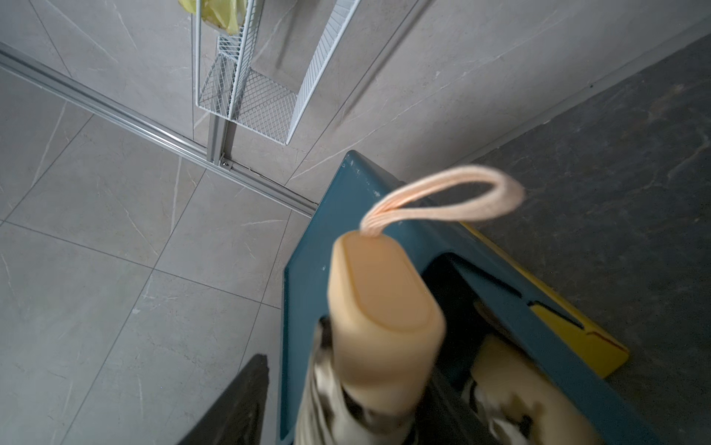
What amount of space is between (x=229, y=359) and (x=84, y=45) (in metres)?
0.652

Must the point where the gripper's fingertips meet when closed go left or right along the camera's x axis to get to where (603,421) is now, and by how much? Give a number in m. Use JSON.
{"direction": "right", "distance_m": 0.078}

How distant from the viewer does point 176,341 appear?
21.17 inches

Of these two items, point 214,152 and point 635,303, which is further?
point 214,152

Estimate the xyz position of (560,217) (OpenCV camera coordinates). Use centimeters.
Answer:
(24.6, -0.6, 28.1)

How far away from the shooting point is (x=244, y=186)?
2.305 ft

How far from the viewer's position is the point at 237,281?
0.629 m

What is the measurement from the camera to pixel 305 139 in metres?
0.545

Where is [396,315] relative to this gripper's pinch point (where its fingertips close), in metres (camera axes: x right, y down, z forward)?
(0.014, -0.027, -0.026)

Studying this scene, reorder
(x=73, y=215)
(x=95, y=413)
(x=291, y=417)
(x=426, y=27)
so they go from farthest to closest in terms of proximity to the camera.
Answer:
(x=73, y=215), (x=95, y=413), (x=426, y=27), (x=291, y=417)

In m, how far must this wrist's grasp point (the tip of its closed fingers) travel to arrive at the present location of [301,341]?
0.136

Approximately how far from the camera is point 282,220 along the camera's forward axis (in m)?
0.733

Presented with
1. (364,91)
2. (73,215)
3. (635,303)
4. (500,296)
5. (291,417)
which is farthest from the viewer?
(73,215)

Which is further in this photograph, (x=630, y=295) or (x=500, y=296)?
(x=630, y=295)

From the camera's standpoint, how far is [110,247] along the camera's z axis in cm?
52.4

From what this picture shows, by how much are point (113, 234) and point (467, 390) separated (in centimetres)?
68.7

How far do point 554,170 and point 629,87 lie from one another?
0.330ft

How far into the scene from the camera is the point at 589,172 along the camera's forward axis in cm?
27.3

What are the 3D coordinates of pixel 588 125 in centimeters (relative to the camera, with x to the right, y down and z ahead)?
(28.9, -10.7, 29.1)

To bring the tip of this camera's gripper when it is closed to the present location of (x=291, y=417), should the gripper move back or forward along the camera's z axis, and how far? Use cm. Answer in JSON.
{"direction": "forward", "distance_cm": 8.8}

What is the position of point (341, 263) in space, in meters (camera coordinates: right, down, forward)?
(0.000, 0.012, 0.081)

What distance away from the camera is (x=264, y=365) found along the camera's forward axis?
3.61 inches

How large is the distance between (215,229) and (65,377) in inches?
13.94

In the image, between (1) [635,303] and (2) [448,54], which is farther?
(2) [448,54]

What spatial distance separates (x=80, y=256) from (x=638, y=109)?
2.883 feet

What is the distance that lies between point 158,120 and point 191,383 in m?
0.566

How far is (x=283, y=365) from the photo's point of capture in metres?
0.225
